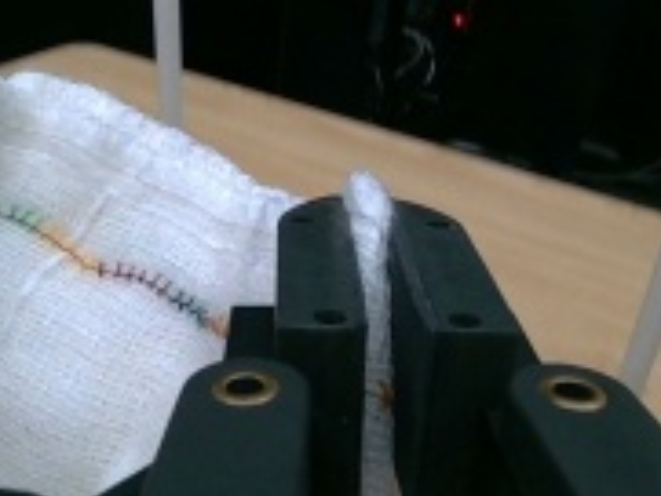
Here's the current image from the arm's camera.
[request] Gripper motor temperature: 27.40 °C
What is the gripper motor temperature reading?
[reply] The gripper motor temperature reads 27.40 °C.
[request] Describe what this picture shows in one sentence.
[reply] A black two-jaw gripper pinches a fold of white cloth with a line of multicolored stitching, above a light wood-colored table with a dark background behind it.
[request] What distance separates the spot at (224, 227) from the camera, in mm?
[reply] 125 millimeters
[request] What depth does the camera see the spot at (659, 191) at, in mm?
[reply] 1948 millimeters
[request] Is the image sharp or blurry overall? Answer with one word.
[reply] Blurry
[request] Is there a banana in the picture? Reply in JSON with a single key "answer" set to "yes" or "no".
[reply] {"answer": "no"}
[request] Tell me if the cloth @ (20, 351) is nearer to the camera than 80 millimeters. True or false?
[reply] false
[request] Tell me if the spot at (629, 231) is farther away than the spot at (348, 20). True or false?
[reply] false
